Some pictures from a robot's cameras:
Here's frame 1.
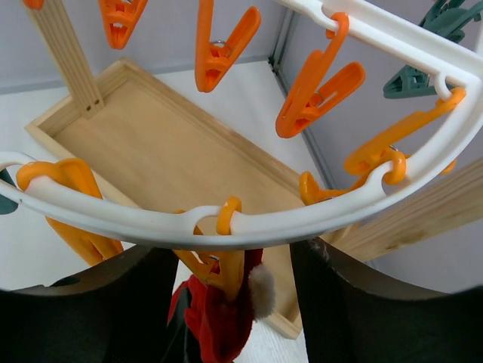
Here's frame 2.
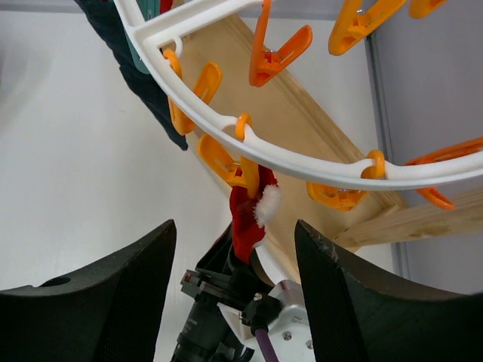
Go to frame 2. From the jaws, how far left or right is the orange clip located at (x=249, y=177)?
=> Right 0.8 cm.
